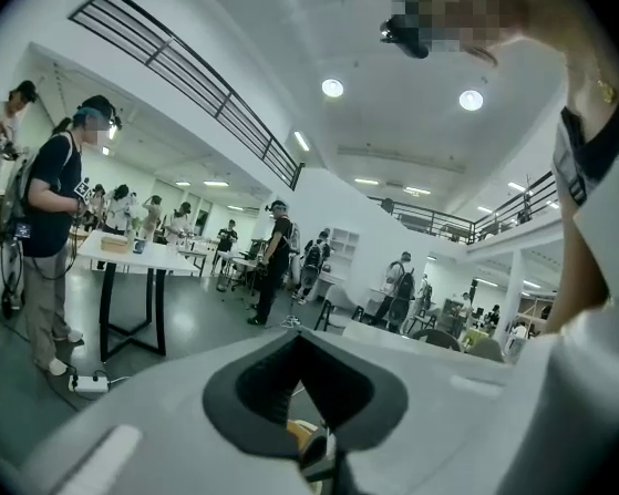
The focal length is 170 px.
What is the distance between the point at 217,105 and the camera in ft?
7.387

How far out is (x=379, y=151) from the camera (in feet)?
19.144

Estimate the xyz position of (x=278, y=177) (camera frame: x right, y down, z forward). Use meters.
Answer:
(-0.785, -1.811, 4.092)

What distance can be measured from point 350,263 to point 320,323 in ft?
5.887

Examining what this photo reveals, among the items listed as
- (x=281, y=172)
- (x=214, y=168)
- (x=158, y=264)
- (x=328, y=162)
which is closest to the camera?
(x=158, y=264)

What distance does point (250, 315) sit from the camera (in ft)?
6.911

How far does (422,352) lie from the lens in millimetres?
726

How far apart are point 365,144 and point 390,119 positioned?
1.551m

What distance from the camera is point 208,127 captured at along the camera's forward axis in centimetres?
217.8

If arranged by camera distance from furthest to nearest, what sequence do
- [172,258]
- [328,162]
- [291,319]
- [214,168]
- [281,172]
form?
[328,162]
[281,172]
[214,168]
[291,319]
[172,258]

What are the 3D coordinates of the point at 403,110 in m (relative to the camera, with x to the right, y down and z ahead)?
(2.761, -3.929, 3.709)

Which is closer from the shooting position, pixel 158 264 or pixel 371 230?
pixel 158 264

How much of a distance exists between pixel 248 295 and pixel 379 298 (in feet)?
8.888

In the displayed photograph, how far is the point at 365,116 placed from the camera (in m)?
4.458

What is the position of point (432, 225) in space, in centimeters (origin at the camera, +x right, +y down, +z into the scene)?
(398.4, -71.9, 479.4)

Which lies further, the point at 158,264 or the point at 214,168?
the point at 214,168

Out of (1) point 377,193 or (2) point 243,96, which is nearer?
(2) point 243,96

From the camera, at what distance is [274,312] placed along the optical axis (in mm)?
2489

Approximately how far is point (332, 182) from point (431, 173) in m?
4.547

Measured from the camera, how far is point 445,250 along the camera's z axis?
14.782 ft

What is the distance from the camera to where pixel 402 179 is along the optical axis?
6792 mm

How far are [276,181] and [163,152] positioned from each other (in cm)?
298.3

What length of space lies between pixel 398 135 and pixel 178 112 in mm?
6053
